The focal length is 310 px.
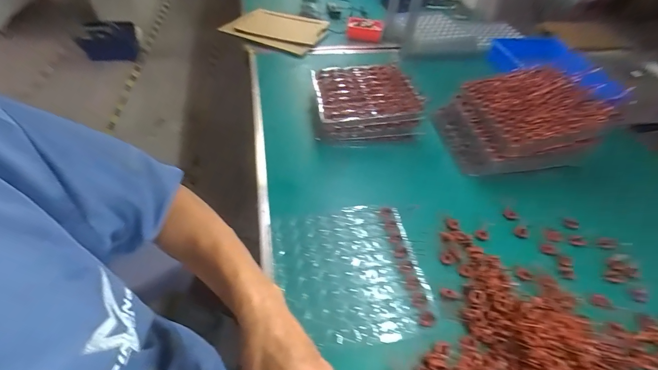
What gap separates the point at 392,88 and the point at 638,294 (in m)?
0.728

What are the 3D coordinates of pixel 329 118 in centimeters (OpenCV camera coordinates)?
(0.2, -17.7, 82.5)

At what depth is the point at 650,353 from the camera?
1.815ft

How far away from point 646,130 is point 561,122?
0.884 metres

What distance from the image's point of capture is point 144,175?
307 mm

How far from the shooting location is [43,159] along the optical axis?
0.220 metres

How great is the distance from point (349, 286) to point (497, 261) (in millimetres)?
320

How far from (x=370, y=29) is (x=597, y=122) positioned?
0.871 m

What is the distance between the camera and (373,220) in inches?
27.30

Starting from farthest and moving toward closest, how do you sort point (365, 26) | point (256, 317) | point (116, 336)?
point (365, 26)
point (256, 317)
point (116, 336)

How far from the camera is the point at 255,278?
297 mm

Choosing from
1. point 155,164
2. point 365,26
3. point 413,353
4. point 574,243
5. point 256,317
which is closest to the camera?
point 256,317

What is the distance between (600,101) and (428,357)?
740 millimetres

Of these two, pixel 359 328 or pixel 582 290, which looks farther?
pixel 582 290

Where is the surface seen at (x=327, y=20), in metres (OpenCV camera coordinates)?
(-0.007, -0.701, 1.323)

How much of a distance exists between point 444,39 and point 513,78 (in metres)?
0.645

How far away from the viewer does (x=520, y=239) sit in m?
0.709

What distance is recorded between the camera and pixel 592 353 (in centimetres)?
53.1

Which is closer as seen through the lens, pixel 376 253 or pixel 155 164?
pixel 155 164

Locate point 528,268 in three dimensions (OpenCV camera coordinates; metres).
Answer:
(0.428, 0.179, 0.666)

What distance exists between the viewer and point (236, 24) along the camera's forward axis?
119.9 centimetres

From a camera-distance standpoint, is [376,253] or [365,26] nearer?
[376,253]

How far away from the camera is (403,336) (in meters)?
0.536
